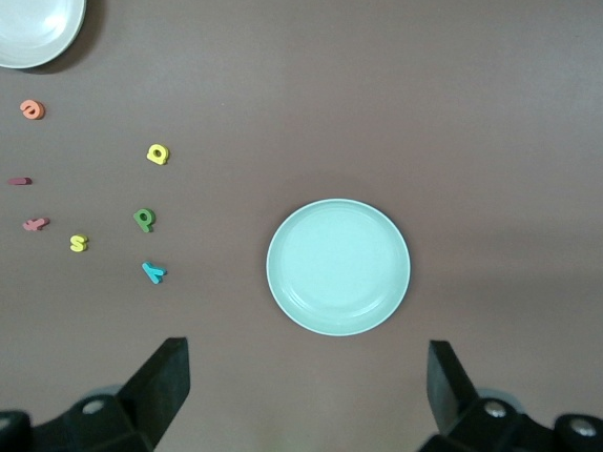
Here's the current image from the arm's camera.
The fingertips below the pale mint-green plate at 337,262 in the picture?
Yes.
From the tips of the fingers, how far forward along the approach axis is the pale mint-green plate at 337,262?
That'd be 0.413 meters.
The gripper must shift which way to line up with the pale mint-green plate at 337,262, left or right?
Confirmed: right.
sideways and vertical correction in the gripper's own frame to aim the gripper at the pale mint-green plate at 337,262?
Move 0.013 meters to the right and 0.075 meters down.
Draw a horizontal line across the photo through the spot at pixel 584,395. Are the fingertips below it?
No.
